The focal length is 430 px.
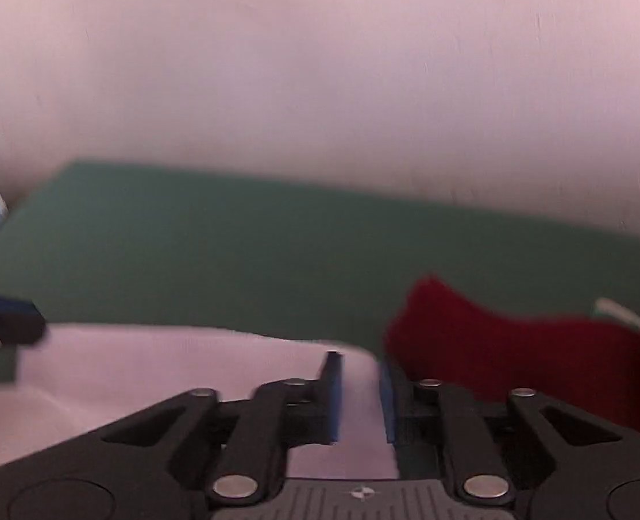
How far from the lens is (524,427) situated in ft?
0.242

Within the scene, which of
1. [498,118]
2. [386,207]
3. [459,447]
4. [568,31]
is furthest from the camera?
[386,207]

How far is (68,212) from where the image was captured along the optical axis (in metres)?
0.364

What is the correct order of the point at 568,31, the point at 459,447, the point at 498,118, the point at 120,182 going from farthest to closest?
the point at 120,182 → the point at 498,118 → the point at 568,31 → the point at 459,447

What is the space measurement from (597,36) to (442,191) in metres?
0.138

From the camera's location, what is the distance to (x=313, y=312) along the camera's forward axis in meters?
0.232

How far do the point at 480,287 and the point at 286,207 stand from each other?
14.8cm

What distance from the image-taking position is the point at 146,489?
5.7 centimetres

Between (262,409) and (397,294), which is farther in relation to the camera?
(397,294)

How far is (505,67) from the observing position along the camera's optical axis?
0.647ft

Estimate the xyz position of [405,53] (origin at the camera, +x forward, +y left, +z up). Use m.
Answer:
(0.215, -0.045, 0.115)

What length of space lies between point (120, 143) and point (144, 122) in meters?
0.051

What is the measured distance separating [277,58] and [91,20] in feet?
0.605

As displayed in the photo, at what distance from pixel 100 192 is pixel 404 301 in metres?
0.312

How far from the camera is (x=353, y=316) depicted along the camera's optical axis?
22.4 centimetres

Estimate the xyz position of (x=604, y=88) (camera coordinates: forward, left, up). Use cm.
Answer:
(17.8, -14.9, 9.4)

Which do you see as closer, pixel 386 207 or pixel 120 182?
pixel 386 207

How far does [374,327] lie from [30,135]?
487 mm

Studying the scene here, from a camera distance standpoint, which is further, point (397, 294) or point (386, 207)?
point (386, 207)

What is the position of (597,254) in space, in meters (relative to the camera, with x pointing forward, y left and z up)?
(0.221, -0.168, 0.004)

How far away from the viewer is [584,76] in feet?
0.591

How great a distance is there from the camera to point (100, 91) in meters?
0.328

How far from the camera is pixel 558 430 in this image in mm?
74
